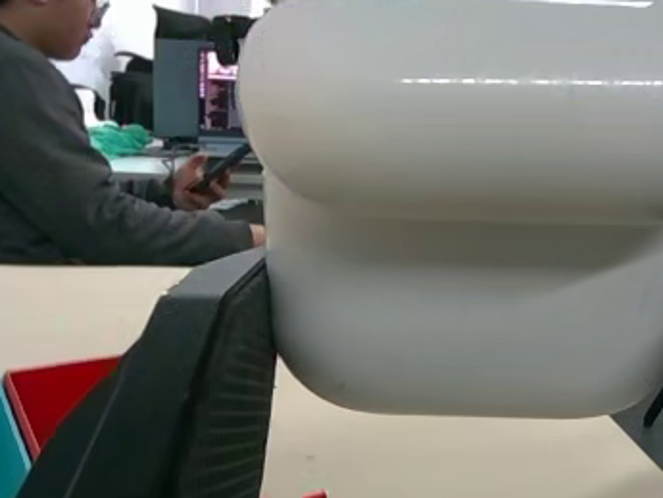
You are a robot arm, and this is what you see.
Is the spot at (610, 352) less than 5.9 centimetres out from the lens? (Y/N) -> N
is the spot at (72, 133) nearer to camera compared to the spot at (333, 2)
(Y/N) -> N
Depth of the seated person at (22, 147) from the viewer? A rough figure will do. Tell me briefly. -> The depth at the seated person at (22, 147) is 99 centimetres.
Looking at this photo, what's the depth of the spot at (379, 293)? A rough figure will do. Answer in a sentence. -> Relative to the camera, the spot at (379, 293) sits at a depth of 9 centimetres.
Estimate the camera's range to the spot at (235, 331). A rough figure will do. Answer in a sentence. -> From the lens, the spot at (235, 331) is about 8 centimetres away.
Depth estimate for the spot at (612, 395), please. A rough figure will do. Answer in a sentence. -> The z-distance from the camera to the spot at (612, 395) is 9 centimetres.
